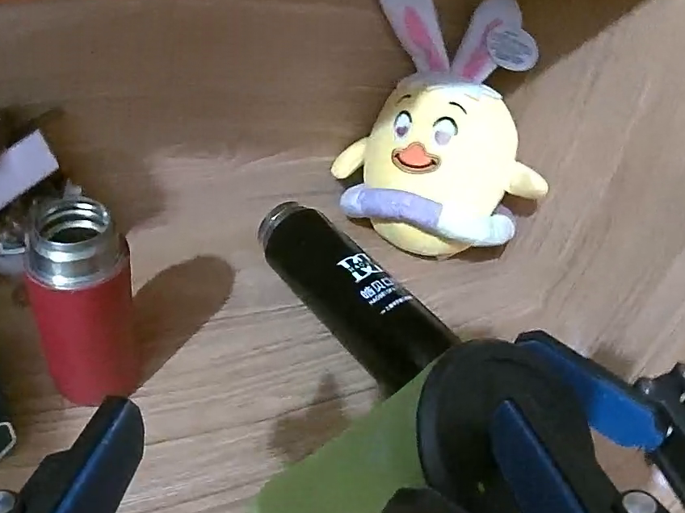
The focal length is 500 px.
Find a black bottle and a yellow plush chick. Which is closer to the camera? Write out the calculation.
Black bottle: pixel (359, 297), depth ≈ 34.5 cm
Yellow plush chick: pixel (439, 150), depth ≈ 42.3 cm
Compare the depths: 34.5 < 42.3
Closer to the camera: black bottle
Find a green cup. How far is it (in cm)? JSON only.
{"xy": [350, 498], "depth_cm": 14.6}
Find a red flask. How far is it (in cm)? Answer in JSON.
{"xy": [83, 303], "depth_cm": 23.0}
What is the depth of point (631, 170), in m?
0.367
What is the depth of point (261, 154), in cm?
49.4
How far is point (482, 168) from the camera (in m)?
0.420
